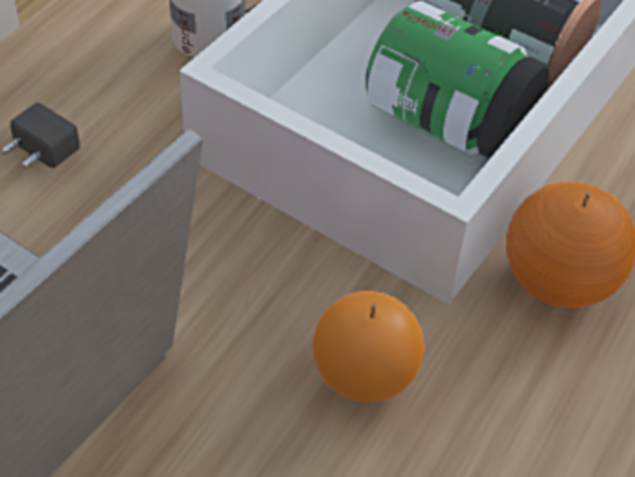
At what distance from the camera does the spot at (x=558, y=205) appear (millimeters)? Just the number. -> 628
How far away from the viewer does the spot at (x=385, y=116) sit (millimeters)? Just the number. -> 758
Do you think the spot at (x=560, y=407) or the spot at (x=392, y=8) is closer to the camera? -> spot at (x=560, y=407)
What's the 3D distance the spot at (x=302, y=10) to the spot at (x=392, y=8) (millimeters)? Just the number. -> 113
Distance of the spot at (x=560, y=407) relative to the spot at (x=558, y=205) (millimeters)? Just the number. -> 112
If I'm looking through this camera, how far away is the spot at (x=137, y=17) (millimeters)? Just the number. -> 817
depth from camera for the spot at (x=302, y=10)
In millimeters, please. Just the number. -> 743
